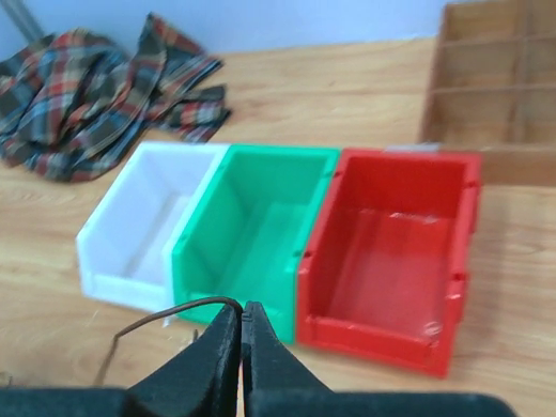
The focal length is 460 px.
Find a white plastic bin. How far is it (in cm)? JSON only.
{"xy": [133, 227], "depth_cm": 52.7}
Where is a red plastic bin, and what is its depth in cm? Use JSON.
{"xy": [382, 267], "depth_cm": 43.0}
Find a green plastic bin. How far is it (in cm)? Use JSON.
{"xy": [243, 240], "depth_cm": 50.0}
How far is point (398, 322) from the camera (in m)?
0.395
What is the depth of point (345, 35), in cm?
66.5
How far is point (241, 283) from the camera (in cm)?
46.7
